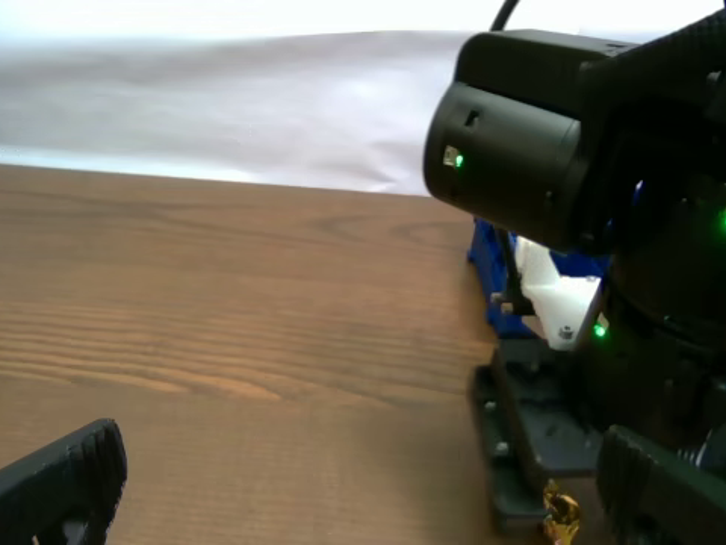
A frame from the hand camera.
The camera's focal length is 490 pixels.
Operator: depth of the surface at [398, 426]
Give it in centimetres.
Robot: 31.1 cm.
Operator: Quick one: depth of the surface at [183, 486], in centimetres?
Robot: 26.2 cm.
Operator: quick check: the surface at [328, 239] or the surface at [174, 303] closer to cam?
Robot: The surface at [174, 303].
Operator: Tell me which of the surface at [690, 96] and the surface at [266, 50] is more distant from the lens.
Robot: The surface at [266, 50].
